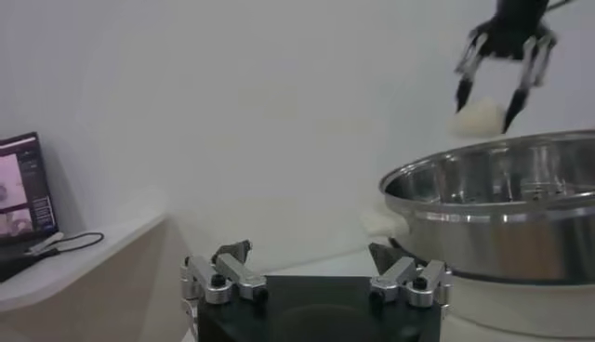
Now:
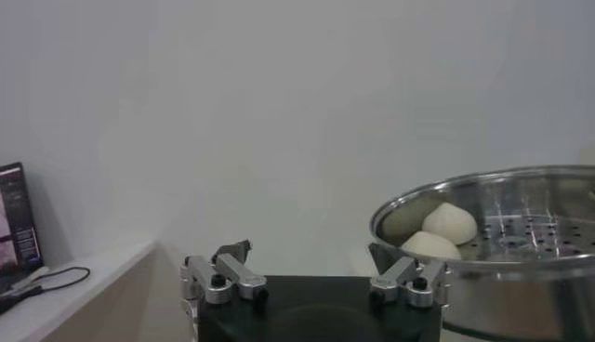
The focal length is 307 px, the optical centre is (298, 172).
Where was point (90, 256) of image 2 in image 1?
[102, 225]
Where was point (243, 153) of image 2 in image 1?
[252, 126]
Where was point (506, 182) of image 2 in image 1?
[516, 150]
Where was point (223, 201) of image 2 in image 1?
[232, 173]
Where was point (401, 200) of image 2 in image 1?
[411, 166]
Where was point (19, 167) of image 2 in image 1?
[35, 137]
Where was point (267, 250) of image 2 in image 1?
[274, 223]
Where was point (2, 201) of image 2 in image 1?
[18, 169]
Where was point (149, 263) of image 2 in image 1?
[159, 234]
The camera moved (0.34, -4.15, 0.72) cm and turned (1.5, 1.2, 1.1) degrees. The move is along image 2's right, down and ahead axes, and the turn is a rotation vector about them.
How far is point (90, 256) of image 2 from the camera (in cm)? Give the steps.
Same point in image 1: (102, 225)
Lens distortion: small
Without the rotation = (102, 225) rotated by (-1.5, -1.2, -1.1) degrees = (93, 238)
Parallax in y = 238 − 256 = -18 px
Pixels from centre = 238 − 172 = 66 px
Depth = (focal length × move down − pixels from centre × move ahead) / parallax = (307 × (-4.15) − 66 × 0.72) / (-18) = (-1274.05 − 47.52) / (-18) = -1321.57 / (-18) = 73.4 cm
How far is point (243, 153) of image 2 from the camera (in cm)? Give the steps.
Same point in image 1: (252, 126)
Lens distortion: small
Without the rotation = (252, 126) rotated by (-1.5, -1.2, -1.1) degrees = (245, 135)
Parallax in y = 135 − 153 = -18 px
Pixels from centre = 135 − 172 = -37 px
Depth = (focal length × move down − pixels from centre × move ahead) / parallax = (307 × (-4.15) − (-37) × 0.72) / (-18) = (-1274.05 − (-26.64)) / (-18) = -1247.41 / (-18) = 69.3 cm
